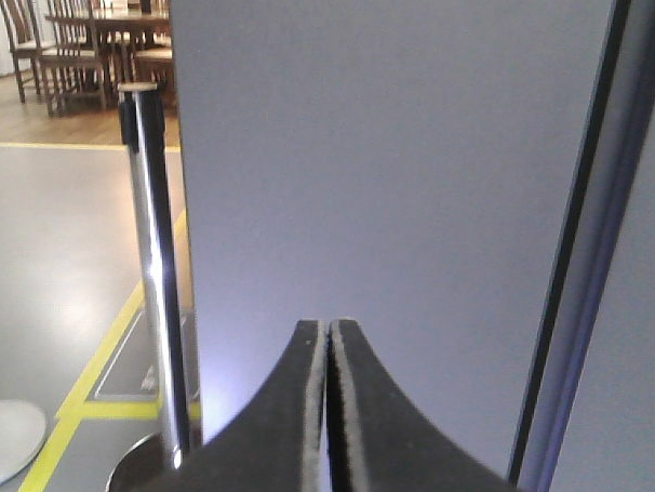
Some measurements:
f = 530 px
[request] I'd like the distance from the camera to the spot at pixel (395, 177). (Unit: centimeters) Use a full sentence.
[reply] The camera sees the spot at pixel (395, 177) at a depth of 52.2 cm.
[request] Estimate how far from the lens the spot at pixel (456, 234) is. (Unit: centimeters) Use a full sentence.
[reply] The camera's distance to the spot at pixel (456, 234) comes out to 55.0 cm.
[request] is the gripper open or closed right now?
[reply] pretty much closed
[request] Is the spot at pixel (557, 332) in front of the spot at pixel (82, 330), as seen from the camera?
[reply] Yes.
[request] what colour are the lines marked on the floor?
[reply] yellow
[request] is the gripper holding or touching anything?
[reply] it doesn't look like it's holding anything.
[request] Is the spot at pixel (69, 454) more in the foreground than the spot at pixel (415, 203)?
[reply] No.
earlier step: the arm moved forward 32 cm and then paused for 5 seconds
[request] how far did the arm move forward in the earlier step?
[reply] 32 cm
